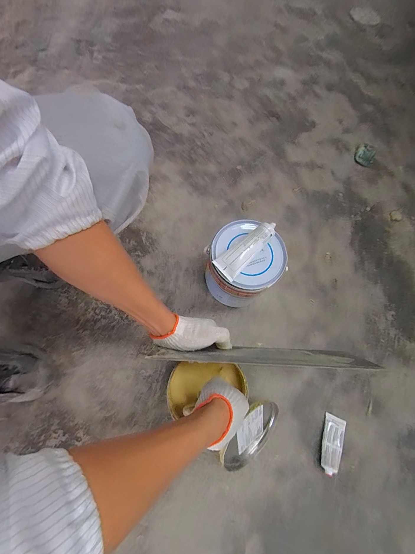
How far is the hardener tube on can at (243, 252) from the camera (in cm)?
44.3
